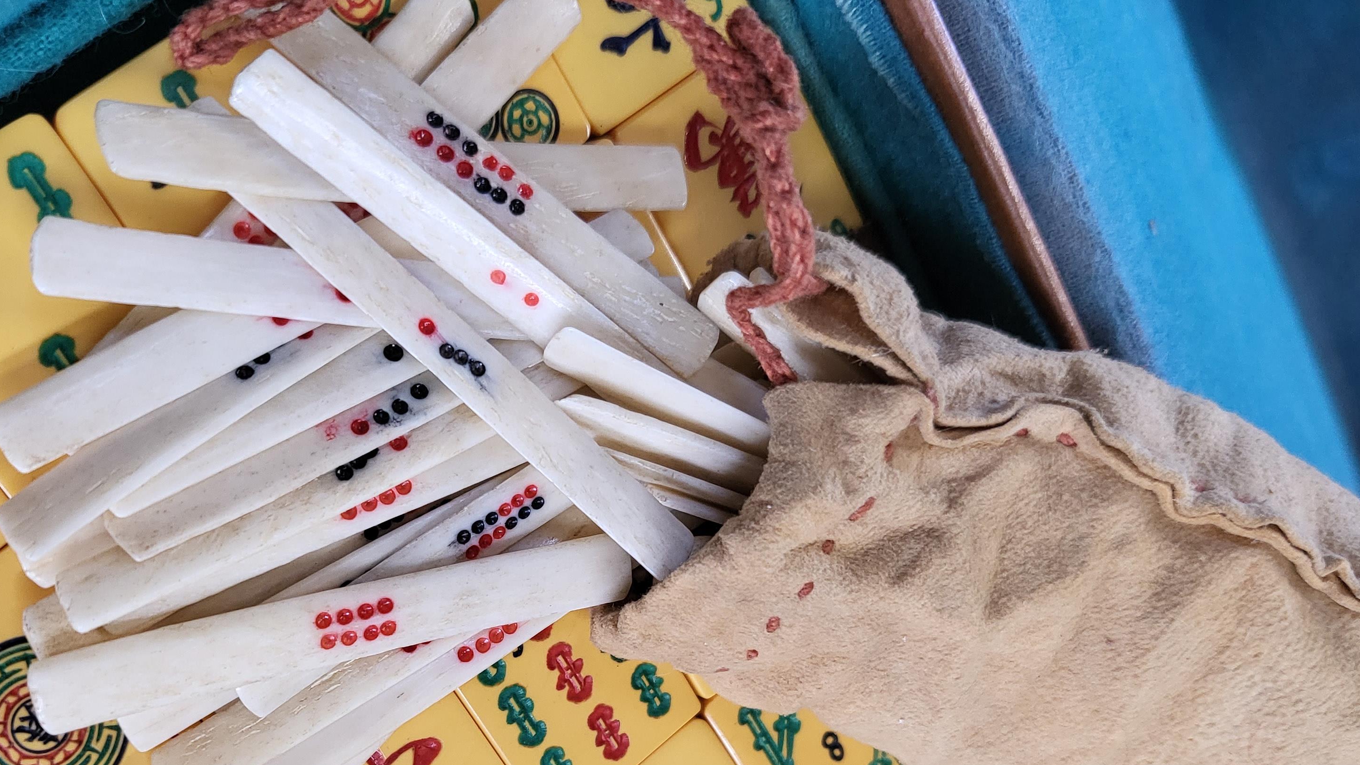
1. Whats the length of the bone scoring stick @ (322, 628)
A: 1.5 inches
B: 2.4 inches
B
2. Width across the pile of scoring sticks @ (360, 407), please.
A: 1.3 inches
B: 2.5 inches
B
3. What is the distance between the camera and the bone scoring stick @ (322, 628)?
A: 1.8 inches
B: 2.5 inches
C: 5.2 inches
D: 3.7 inches
C
4. What distance separates the pile of scoring sticks @ (360, 407) from the camera?
A: 2.4 inches
B: 1.1 inches
C: 5.3 inches
C
